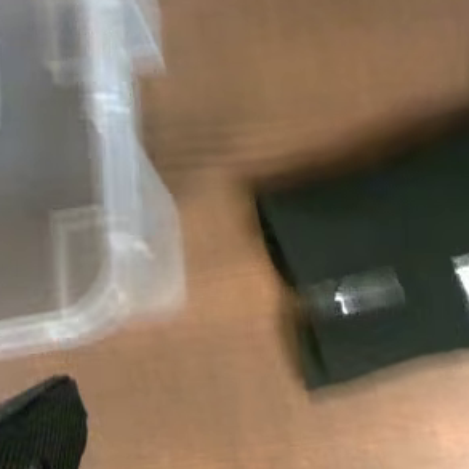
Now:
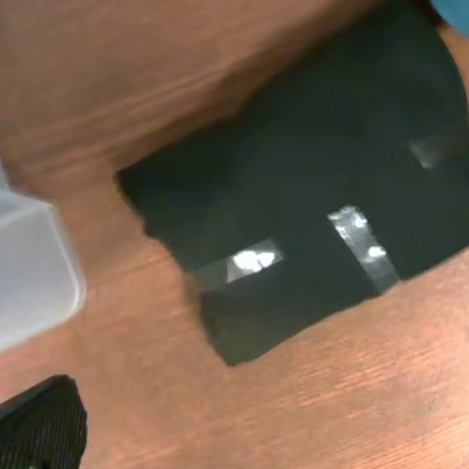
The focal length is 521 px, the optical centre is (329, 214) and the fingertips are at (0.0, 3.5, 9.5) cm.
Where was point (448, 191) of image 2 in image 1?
out of view
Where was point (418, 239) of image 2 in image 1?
out of view
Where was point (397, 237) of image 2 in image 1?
out of view
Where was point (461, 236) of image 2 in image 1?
out of view
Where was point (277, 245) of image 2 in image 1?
[397, 274]
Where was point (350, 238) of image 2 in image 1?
[466, 283]
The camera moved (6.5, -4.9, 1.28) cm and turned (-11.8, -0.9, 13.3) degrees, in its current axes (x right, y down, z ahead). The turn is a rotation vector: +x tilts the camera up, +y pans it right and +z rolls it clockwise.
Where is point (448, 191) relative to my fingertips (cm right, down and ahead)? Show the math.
Match in image 1: out of view, so can't triangulate
Estimated depth ≈ 25.9 cm
Right of the camera = (x − centre x) × depth / focal length = (448 − 329) × 25.9 / 521 = 5.9 cm
Down from the camera = (y − centre y) × depth / focal length = (191 − 214) × 25.9 / 521 = -1.1 cm
Offset = (right, down, depth) − fingertips = (5.9, -1.1, 25.9) − (0.0, 3.5, 9.5) = (5.9, -4.6, 16.4) cm
Between the fingers? no
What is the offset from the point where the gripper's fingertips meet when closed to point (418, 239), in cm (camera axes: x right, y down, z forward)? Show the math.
Match in image 1: out of view, so can't triangulate
Estimated depth ≈ 26.1 cm
Right of the camera = (x − centre x) × depth / focal length = (418 − 329) × 26.1 / 521 = 4.5 cm
Down from the camera = (y − centre y) × depth / focal length = (239 − 214) × 26.1 / 521 = 1.3 cm
Offset = (right, down, depth) − fingertips = (4.5, 1.3, 26.1) − (0.0, 3.5, 9.5) = (4.5, -2.2, 16.6) cm
Between the fingers? no
